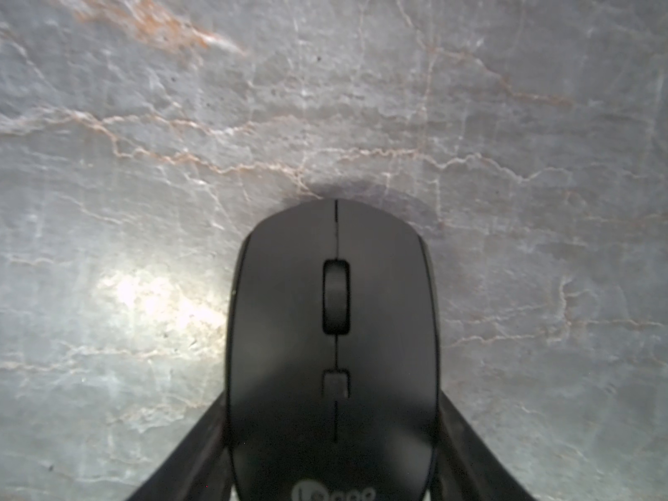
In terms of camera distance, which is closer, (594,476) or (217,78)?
(217,78)

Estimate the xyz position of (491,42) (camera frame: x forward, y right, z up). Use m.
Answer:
(0.085, 0.047, 0.058)

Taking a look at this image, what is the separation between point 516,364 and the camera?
0.103 metres

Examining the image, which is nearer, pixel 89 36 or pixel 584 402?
pixel 89 36

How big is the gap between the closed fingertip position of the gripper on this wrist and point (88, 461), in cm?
8.7

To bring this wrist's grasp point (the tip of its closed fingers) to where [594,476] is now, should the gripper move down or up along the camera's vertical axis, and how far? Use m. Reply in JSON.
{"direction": "down", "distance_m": 0.033}

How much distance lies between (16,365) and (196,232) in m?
0.073

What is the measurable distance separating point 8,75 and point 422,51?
4.76 inches

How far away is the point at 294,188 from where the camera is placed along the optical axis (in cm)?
8.8

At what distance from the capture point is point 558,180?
0.093m

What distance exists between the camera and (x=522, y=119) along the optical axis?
3.50 inches

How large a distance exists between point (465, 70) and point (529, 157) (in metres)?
0.033

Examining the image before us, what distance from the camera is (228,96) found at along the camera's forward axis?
3.23 inches

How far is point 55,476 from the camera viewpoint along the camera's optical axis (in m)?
0.098

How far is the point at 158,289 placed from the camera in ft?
0.294

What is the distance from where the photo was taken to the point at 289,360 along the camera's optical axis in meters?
0.069

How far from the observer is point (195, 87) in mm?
81

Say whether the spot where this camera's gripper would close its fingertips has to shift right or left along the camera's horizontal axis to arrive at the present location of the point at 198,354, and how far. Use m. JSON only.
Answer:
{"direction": "left", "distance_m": 0.044}

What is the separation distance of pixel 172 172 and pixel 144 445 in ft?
0.290

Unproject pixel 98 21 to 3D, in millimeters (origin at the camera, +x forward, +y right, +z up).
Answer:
(77, -67, 61)

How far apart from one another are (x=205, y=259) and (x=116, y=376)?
4.9 cm

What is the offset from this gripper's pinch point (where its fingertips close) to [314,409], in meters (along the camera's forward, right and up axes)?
(-0.028, -0.003, 0.013)

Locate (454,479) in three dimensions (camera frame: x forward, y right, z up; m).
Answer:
(0.063, 0.026, -0.046)

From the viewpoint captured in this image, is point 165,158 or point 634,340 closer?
point 165,158
